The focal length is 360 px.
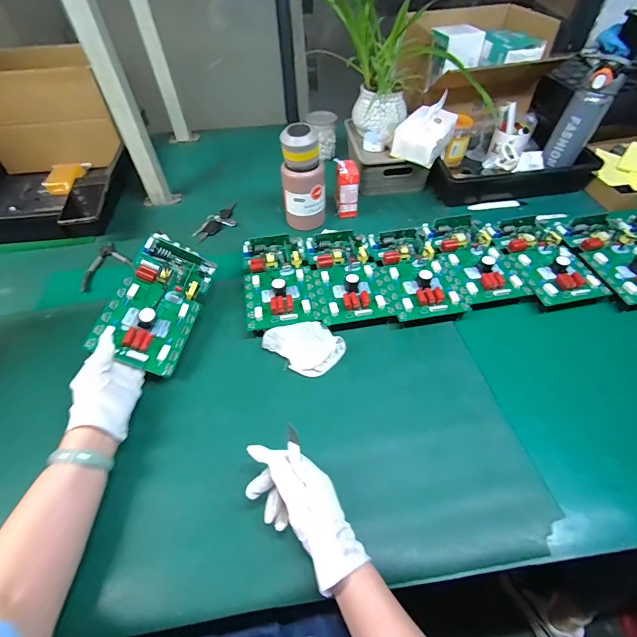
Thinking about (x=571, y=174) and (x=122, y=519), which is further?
(x=571, y=174)

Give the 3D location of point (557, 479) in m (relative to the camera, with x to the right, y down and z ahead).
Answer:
(0.309, 0.209, 0.462)

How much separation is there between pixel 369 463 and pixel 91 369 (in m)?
0.406

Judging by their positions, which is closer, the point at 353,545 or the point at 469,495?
the point at 353,545

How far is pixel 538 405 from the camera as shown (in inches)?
21.23

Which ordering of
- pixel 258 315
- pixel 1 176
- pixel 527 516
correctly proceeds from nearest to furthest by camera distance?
pixel 527 516 < pixel 258 315 < pixel 1 176

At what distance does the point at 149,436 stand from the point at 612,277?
809 mm

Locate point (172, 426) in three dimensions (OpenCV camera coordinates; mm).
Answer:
(-215, 159, 527)

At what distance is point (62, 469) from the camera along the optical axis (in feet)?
1.331

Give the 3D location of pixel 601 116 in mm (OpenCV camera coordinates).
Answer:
(593, -425, 750)

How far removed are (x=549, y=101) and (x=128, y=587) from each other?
1.311 meters

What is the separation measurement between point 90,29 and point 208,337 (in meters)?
0.577

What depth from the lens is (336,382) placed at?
1.911 feet

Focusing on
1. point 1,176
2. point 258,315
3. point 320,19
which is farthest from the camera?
point 320,19

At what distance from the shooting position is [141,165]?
81.5 centimetres

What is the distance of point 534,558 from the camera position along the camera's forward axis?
0.406m

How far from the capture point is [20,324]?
2.091ft

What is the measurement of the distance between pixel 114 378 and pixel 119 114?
1.859 feet

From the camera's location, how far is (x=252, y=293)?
0.642 meters

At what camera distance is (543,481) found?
18.15 inches

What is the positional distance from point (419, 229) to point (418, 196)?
8.67 inches

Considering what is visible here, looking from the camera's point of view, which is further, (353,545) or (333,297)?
(333,297)

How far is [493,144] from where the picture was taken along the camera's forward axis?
909 mm
